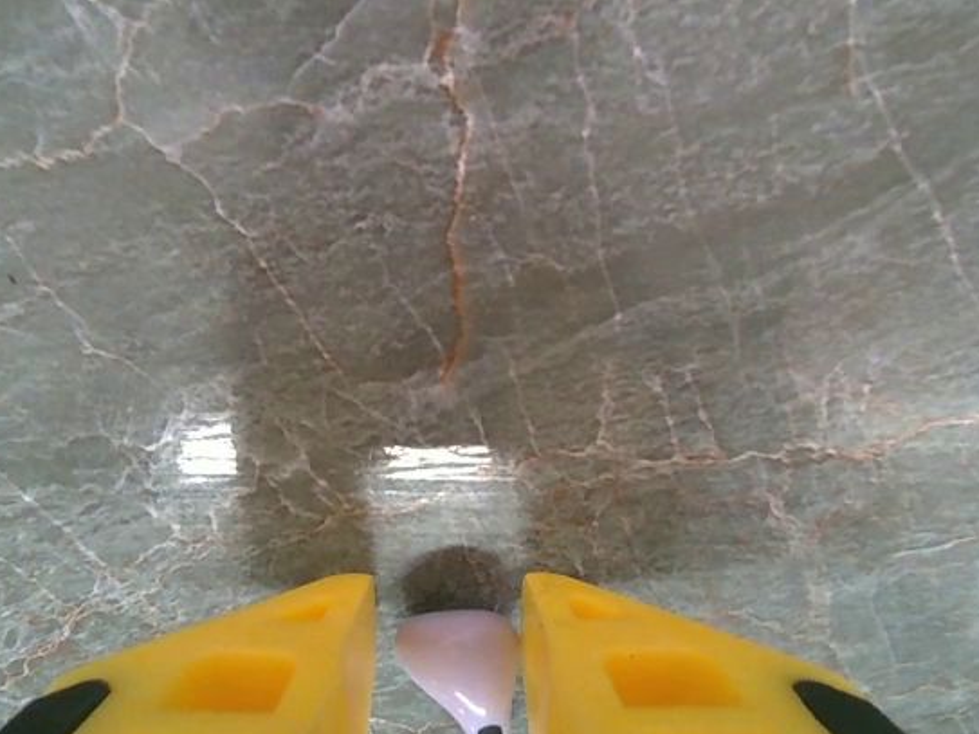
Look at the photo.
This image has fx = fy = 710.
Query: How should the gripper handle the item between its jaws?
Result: Gently, without squeezing hard
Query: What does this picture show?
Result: A small, glossy, pale pinkish-lavender object sits between two yellow gripper fingers over a veined, stone-like surface.
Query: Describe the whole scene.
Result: A polished grey-green surface with white and rusty-orange veins fills most of the view, with bright reflections on it. At the bottom, two yellow gripper fingers flank a small, shiny, pale pinkish-lavender object that tapers downward. The rest of the surface is largely bare.
Query: What's the distance from my viewpoint to the lavender earbud at [462, 659] in inches?
Result: Approx. 3.5 inches.
